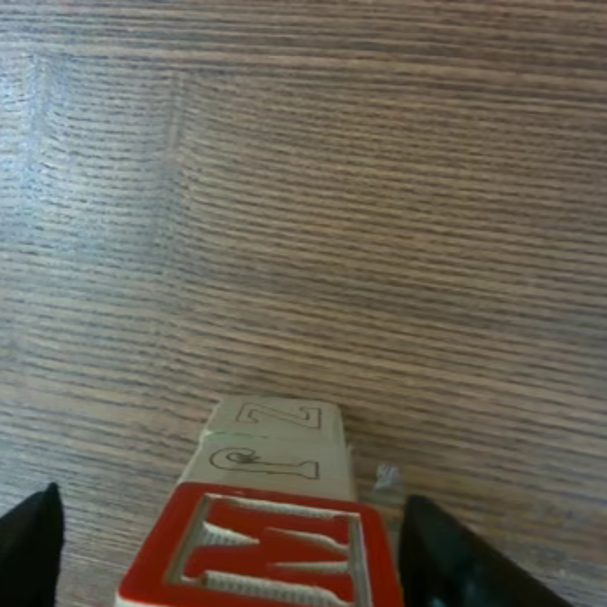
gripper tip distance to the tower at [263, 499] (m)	0.015
